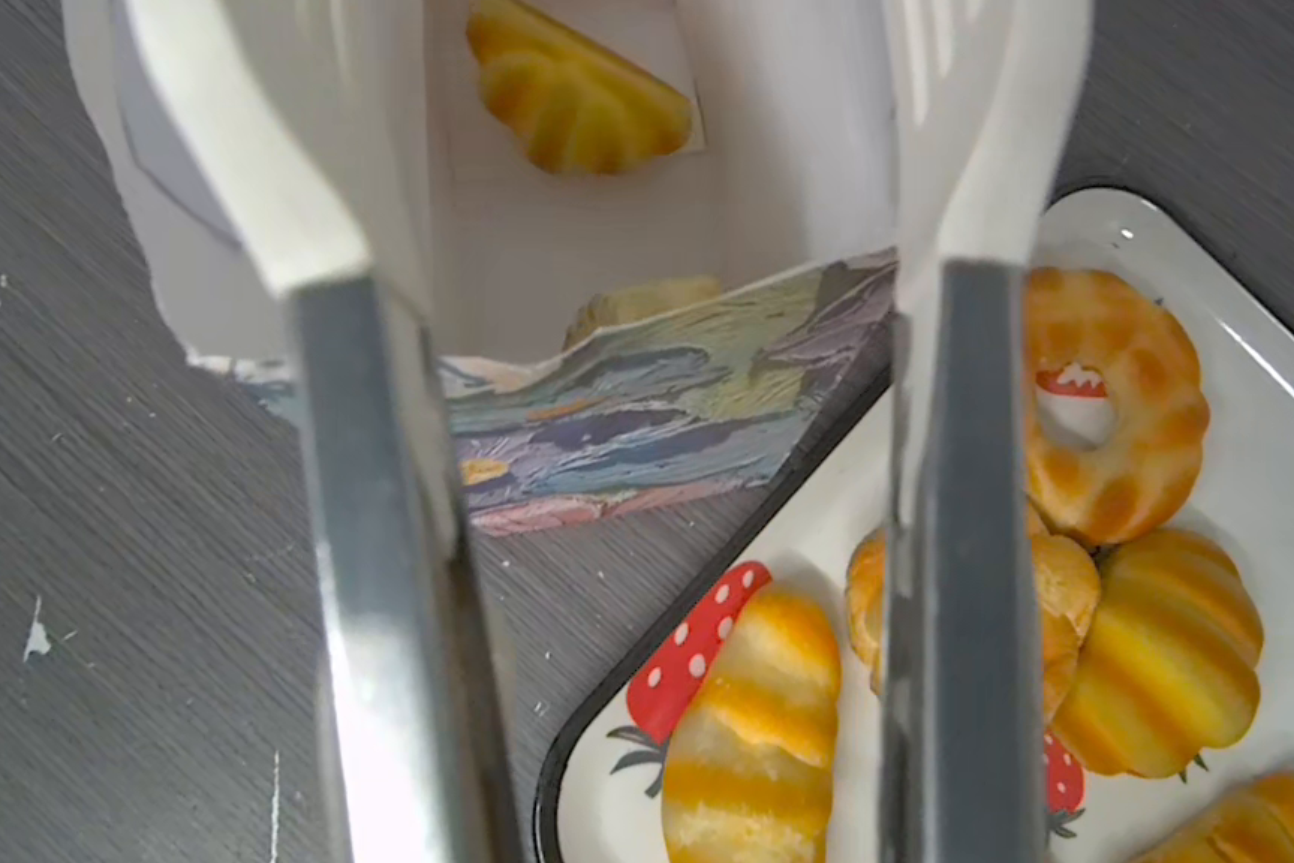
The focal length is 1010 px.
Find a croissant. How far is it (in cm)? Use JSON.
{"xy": [748, 764], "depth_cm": 34.1}
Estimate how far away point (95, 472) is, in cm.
38.3
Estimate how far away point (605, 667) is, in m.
0.381
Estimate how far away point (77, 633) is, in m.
0.368
